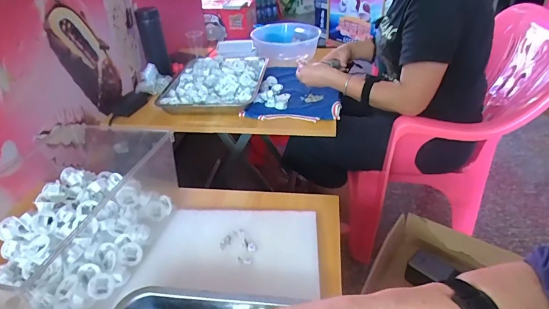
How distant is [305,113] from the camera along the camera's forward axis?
3.136ft

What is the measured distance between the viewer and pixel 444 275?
0.730 m

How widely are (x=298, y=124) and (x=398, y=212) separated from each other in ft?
1.971

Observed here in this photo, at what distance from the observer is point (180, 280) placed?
1.640 feet

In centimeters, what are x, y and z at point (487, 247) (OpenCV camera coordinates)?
(44.1, 19.1, 74.3)

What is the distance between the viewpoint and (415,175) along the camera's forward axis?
103.2 centimetres

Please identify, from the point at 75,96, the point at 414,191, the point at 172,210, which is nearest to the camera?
the point at 172,210

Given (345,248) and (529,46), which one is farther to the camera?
(345,248)

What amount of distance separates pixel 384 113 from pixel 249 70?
40.4 cm

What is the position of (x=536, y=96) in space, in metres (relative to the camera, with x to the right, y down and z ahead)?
(0.659, -0.145, 0.901)

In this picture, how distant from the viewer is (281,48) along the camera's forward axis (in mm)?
1195

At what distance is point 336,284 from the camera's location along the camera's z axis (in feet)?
1.646

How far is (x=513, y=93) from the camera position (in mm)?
1037

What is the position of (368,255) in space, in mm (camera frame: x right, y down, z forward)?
(315, 340, 1207)

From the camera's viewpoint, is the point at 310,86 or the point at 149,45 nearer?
the point at 310,86

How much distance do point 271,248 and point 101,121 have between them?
641 mm

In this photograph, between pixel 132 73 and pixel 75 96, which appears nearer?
pixel 75 96

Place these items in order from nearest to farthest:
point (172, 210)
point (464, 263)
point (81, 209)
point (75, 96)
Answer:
point (81, 209) < point (172, 210) < point (464, 263) < point (75, 96)

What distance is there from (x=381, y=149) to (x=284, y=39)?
2.009ft

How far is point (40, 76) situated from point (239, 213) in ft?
1.724

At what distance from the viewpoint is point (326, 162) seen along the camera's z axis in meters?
1.036

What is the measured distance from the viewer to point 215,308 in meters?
0.473

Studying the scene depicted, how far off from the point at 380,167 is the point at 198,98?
1.797 feet
